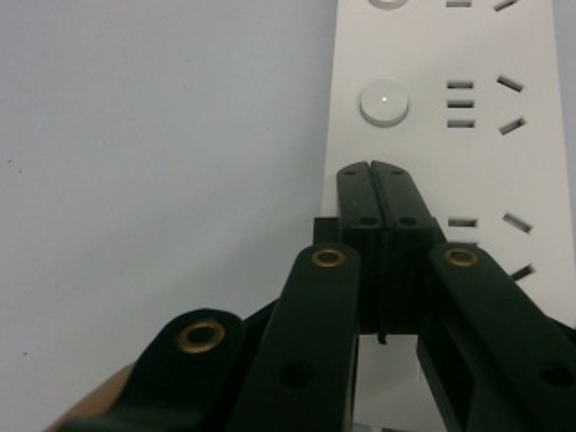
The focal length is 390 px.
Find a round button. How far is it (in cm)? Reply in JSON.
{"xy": [386, 94], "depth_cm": 11.9}
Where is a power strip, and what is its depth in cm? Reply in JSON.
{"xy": [447, 110], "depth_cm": 11.7}
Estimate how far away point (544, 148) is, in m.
0.111
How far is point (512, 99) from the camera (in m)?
0.116
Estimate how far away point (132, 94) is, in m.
0.168
